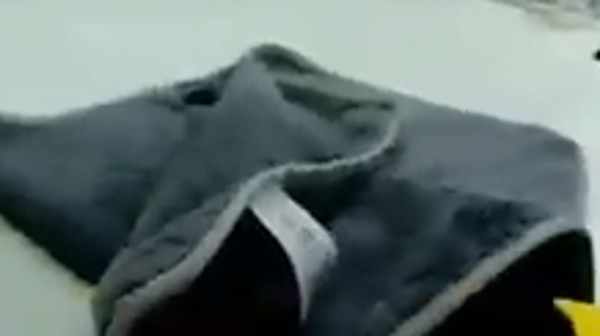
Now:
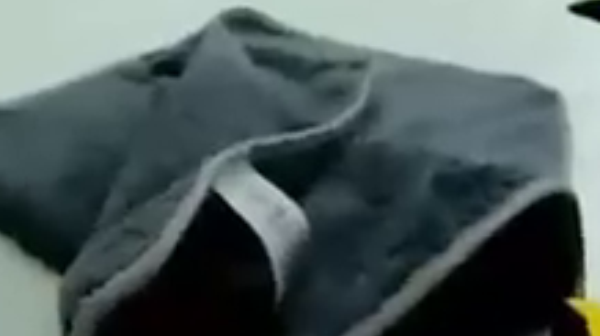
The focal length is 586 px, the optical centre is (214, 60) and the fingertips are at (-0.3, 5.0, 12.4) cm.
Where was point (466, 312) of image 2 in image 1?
out of view
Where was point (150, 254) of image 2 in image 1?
[188, 261]
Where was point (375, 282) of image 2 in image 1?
[394, 307]
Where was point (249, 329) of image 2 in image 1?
out of view
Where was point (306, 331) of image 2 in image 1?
out of view
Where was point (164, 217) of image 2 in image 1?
[202, 229]
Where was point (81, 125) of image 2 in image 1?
[114, 146]
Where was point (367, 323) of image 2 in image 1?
out of view
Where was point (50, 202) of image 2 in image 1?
[82, 216]
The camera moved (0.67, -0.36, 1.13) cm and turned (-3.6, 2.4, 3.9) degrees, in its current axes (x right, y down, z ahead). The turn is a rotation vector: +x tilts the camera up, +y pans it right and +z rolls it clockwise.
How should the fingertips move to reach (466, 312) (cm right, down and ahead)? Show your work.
Match in image 1: out of view, so can't triangulate
Depth ≈ 18.7 cm
Right of the camera ≈ 9.3 cm
Down from the camera ≈ 9.3 cm
From the fingertips = (right, down, depth) − fingertips = (9.3, 9.3, 18.7) − (-0.3, 5.0, 12.4) = (9.6, 4.3, 6.3) cm
Would closing now pinch that exact spot? no
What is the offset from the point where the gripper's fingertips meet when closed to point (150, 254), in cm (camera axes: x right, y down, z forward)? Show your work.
Match in image 1: (188, 261)
Lens distortion: too large to triangulate
Depth ≈ 13.2 cm
Right of the camera ≈ -1.5 cm
Down from the camera ≈ 4.6 cm
From the fingertips = (right, down, depth) − fingertips = (-1.5, 4.6, 13.2) − (-0.3, 5.0, 12.4) = (-1.2, -0.4, 0.8) cm
Would closing now pinch that exact spot? maybe
